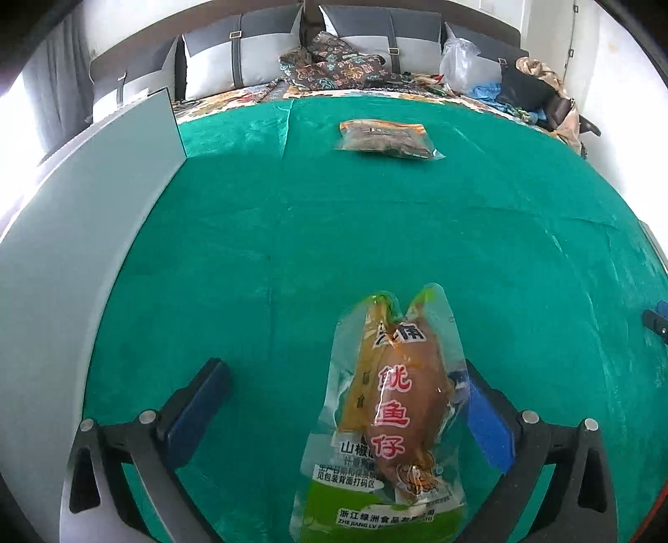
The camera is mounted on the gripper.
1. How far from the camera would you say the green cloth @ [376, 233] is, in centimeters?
about 15.8 cm
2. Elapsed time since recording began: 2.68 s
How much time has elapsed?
The elapsed time is 2.68 s.
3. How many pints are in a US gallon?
8 pints
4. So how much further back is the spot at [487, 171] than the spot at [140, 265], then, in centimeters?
about 7.3 cm
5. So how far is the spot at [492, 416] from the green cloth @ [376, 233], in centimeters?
about 12.2 cm
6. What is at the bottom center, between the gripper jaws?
A sealed food package
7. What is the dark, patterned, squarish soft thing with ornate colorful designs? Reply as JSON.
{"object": "cushion"}
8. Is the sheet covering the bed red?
No, it's green.
